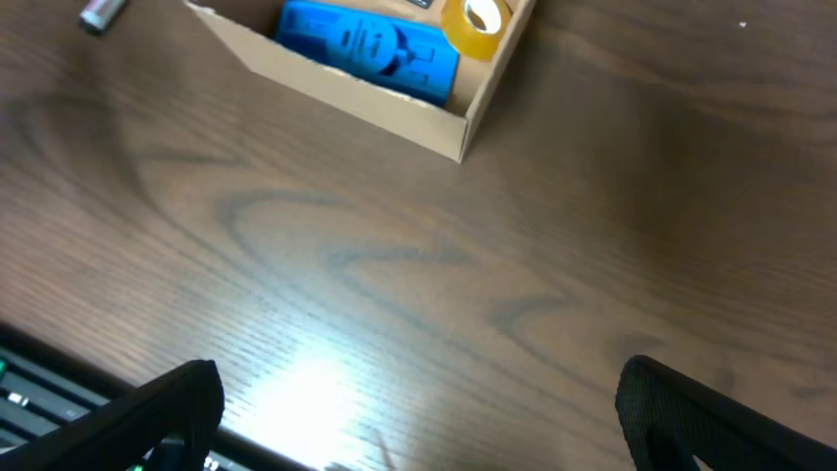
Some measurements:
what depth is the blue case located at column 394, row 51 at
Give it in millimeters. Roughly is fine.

319

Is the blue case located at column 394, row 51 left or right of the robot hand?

left

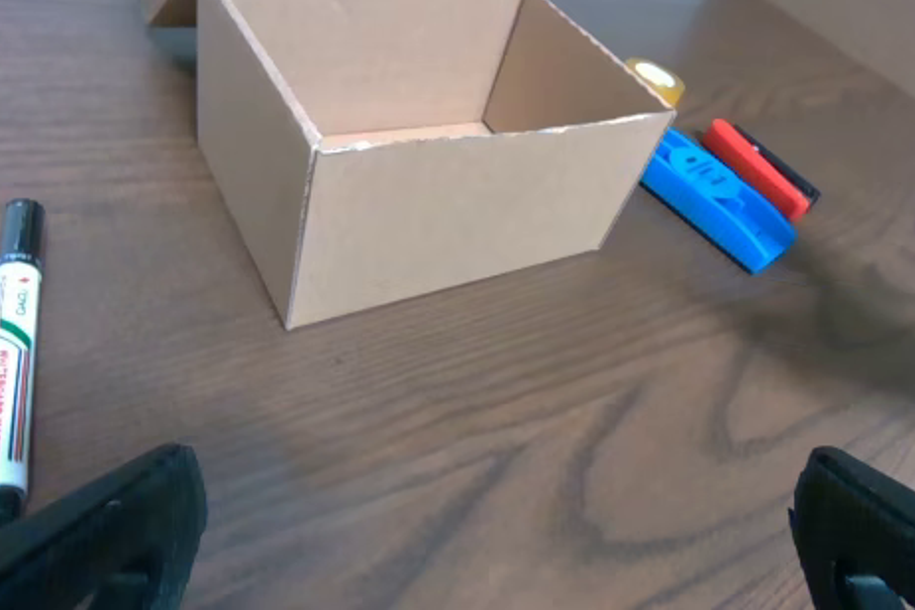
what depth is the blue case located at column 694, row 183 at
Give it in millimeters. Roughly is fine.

430

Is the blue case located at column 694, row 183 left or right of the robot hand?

right

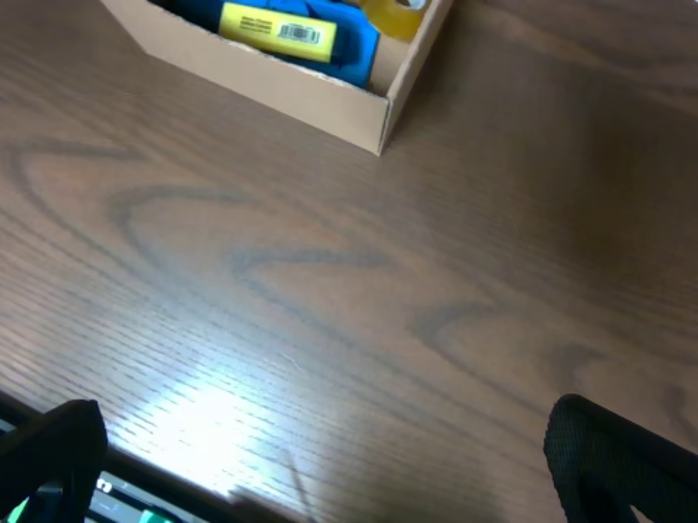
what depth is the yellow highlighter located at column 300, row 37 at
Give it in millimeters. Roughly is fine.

303

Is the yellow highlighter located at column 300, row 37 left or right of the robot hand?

left

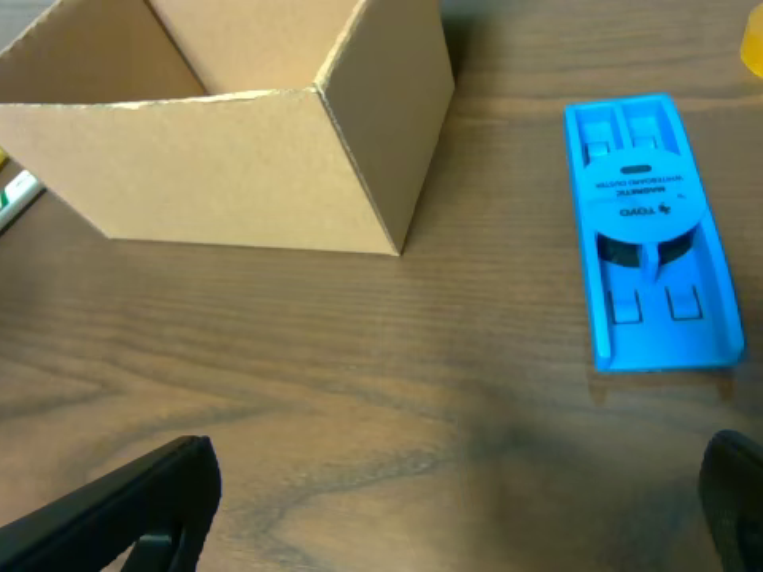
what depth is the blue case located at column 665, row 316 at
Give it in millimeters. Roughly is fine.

204

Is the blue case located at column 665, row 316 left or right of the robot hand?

right

